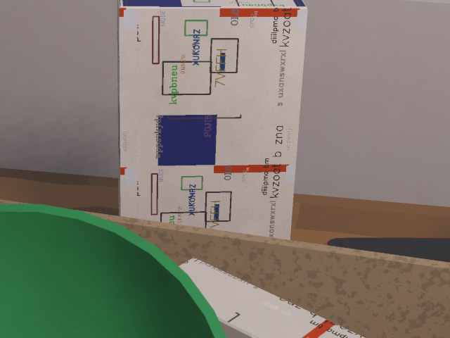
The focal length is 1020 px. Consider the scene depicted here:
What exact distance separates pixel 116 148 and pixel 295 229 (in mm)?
219

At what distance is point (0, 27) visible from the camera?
757 millimetres

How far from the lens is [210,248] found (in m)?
0.46

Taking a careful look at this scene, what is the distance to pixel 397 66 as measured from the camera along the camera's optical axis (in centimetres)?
73.4

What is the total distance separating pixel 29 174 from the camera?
672 millimetres

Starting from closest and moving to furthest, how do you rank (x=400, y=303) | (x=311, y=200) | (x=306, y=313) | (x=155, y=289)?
(x=155, y=289)
(x=306, y=313)
(x=400, y=303)
(x=311, y=200)

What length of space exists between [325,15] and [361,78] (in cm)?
5.4

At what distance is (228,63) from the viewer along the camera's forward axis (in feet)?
1.52

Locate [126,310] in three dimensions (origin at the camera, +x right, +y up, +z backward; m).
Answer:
(-0.030, -0.044, -0.315)

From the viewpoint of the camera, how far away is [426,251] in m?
0.59

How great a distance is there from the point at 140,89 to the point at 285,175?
0.08m

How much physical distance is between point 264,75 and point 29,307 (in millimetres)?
183

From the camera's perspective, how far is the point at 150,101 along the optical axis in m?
0.47

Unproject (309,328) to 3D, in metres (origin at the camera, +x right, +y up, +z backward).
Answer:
(0.032, -0.061, -0.388)

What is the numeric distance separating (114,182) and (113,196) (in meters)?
0.02

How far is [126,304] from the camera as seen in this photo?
314mm

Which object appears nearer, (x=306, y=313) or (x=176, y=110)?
(x=306, y=313)

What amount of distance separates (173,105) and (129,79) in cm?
2.4

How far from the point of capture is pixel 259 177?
0.49m

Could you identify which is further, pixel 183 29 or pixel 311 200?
pixel 311 200

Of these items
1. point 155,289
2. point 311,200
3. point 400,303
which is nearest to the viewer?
point 155,289

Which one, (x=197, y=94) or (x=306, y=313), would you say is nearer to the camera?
(x=306, y=313)

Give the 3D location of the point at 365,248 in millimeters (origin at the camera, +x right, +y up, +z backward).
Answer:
(81, -45, -586)
